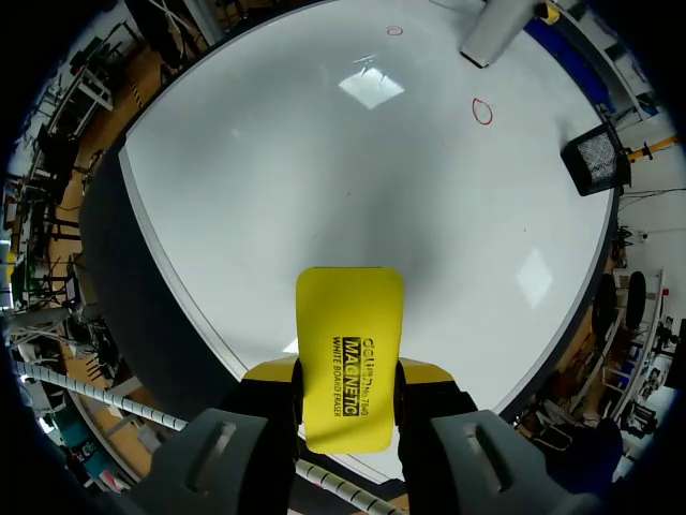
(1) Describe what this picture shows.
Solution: A gripper holds a yellow whiteboard eraser over a white surface with red marks, with a cluttered workspace around it.
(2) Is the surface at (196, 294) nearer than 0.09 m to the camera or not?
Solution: No
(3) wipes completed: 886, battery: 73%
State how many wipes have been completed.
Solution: 886 wipes
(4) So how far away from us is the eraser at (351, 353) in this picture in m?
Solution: 0.097 m
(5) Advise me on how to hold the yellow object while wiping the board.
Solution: Grip its sides firmly, keeping it flat.
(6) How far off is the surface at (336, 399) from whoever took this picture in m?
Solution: 0.096 m
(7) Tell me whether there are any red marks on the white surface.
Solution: Yes, there are red loops drawn on the white surface.
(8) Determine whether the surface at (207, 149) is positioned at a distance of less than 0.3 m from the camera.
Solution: Yes
